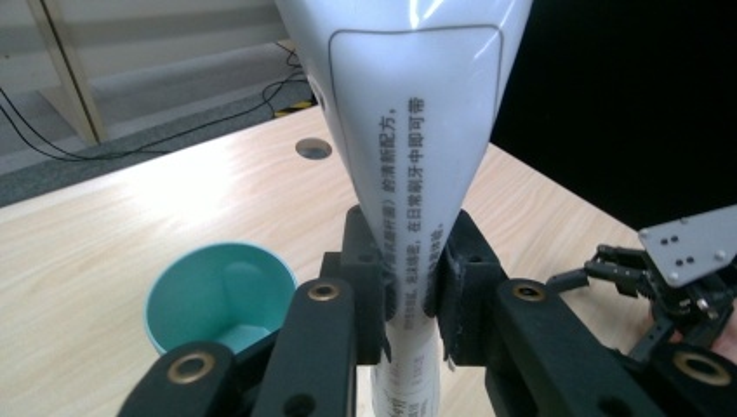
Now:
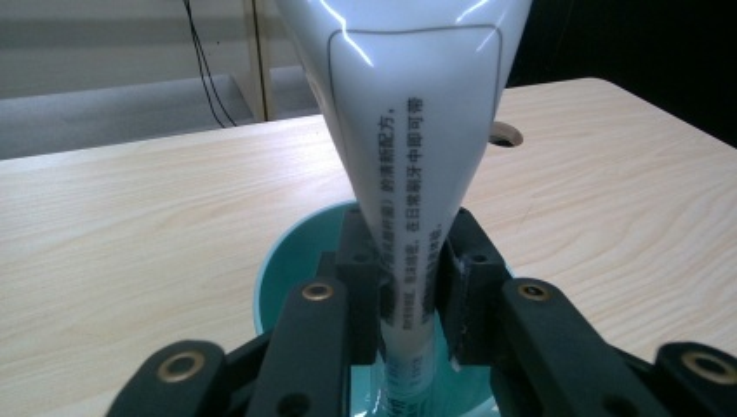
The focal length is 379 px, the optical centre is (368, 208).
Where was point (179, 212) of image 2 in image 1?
[48, 275]
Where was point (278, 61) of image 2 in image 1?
[97, 71]
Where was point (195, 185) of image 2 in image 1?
[55, 246]
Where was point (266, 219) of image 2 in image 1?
[133, 262]
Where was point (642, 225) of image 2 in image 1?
hidden
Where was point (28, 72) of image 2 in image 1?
out of view
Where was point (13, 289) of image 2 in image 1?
out of view
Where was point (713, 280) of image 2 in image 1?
hidden
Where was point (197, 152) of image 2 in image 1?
[46, 215]
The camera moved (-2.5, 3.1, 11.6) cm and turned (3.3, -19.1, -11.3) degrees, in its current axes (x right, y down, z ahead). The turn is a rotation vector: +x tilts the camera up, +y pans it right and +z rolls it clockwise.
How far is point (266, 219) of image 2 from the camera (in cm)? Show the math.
Match in image 1: (133, 262)
Lens distortion: small
With the camera's turn undone = (133, 262) rotated by (-3.3, 19.1, 11.3) degrees = (274, 246)
Shift in y = 246 - 219 = 27 px
Pixels from centre = 246 - 208 = 38 px
Depth = (focal length × move down - pixels from centre × move ahead) / shift = (379 × 3.1 - 38 × 11.6) / 27 = (1174.9 - 440.8) / 27 = 734.1 / 27 = 27.2 cm
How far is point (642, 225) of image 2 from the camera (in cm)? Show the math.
Match in image 1: hidden, so can't triangulate
Depth ≈ 30.8 cm
